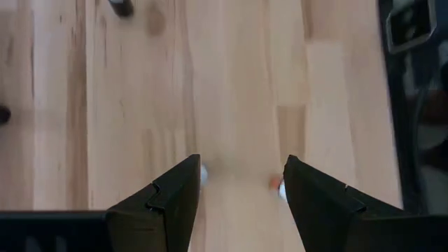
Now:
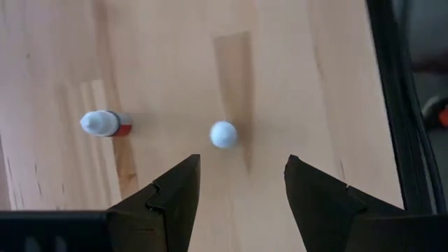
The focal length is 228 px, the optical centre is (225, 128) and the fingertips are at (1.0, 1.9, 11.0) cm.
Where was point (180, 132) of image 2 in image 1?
[244, 180]
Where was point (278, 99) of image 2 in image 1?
[323, 159]
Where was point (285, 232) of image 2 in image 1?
out of view
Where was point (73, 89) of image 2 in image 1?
[158, 134]
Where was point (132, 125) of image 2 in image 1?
[206, 172]
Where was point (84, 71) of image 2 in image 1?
[169, 120]
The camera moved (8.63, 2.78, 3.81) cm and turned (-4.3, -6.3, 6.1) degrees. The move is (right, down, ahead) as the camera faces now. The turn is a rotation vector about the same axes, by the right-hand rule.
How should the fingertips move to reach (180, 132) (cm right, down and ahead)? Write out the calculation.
Match in image 1: (244, 180)
Lens distortion: small
With the camera's turn undone = (244, 180) rotated by (4.3, 6.3, -6.1) degrees = (274, 159)
Shift in x = 274 - 180 = 94 px
Pixels from centre = 274 - 225 = 49 px
Depth = (focal length · move right - pixels from centre · move ahead) / shift = (228 · 8.63 - 49 · 3.81) / 94 = (1967.64 - 186.69) / 94 = 1780.95 / 94 = 18.9 cm
Right of the camera = (x - centre x) · depth / focal length = (180 - 225) · 18.9 / 228 = -3.7 cm
Down from the camera = (y - centre y) · depth / focal length = (132 - 128) · 18.9 / 228 = 0.3 cm
Offset = (right, down, depth) - fingertips = (-3.7, 0.3, 18.9) - (1.0, 1.9, 11.0) = (-4.7, -1.6, 7.9) cm
Between the fingers? no
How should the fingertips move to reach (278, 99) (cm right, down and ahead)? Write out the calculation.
Match in image 1: (323, 159)
Lens distortion: small
With the camera's turn undone = (323, 159) rotated by (4.3, 6.3, -6.1) degrees = (356, 131)
Shift in x = 356 - 278 = 78 px
Pixels from centre = 356 - 225 = 131 px
Depth = (focal length · move right - pixels from centre · move ahead) / shift = (228 · 8.63 - 131 · 3.81) / 78 = (1967.64 - 499.11) / 78 = 1468.53 / 78 = 18.8 cm
Right of the camera = (x - centre x) · depth / focal length = (278 - 225) · 18.8 / 228 = 4.4 cm
Down from the camera = (y - centre y) · depth / focal length = (99 - 128) · 18.8 / 228 = -2.4 cm
Offset = (right, down, depth) - fingertips = (4.4, -2.4, 18.8) - (1.0, 1.9, 11.0) = (3.4, -4.3, 7.8) cm
Between the fingers? no
